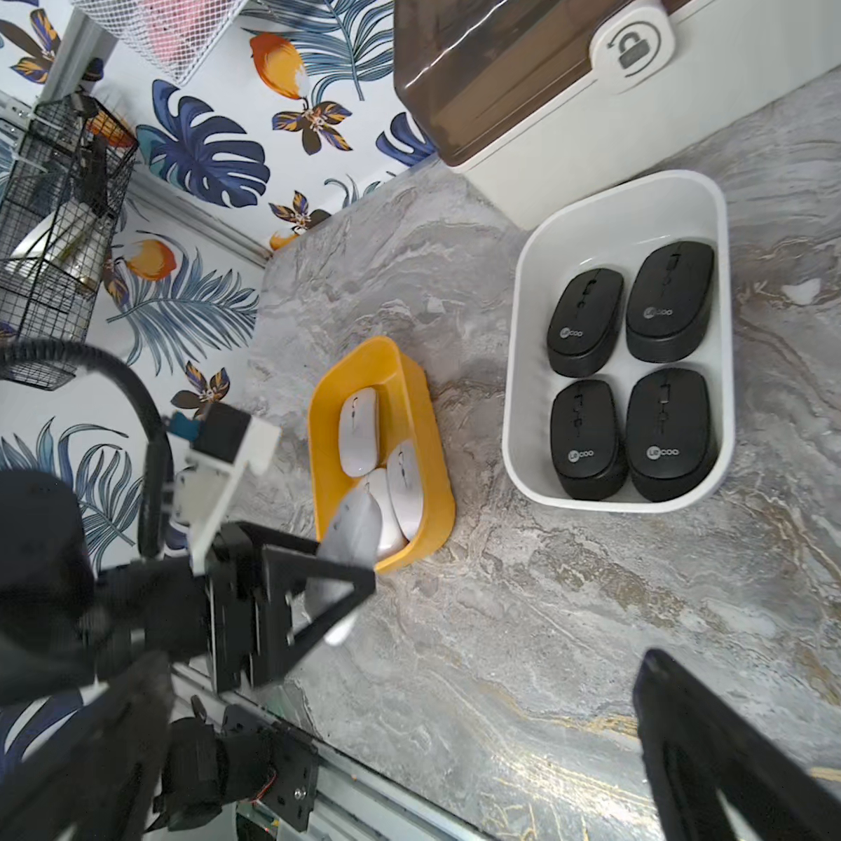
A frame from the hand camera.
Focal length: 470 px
Relative to my fingertips, how far to the side is the white storage box at pixel (605, 232) in centimeters? Use signs: + is left.

-17.2

What's the planar correction from the current tool axis to the black mouse at pixel (675, 282) in centimeters? Positive means left and down.

[-20.8, -0.7]

Tell me whether the hand should shift up or down, as the wrist camera sees it, to point at the white storage box at pixel (605, 232).

up

Forward distance along the tool axis, fingertips to the black mouse at pixel (675, 282) in centimeters?

31.5

remaining TCP advance to the white storage box at pixel (605, 232) in centimeters?

38.2

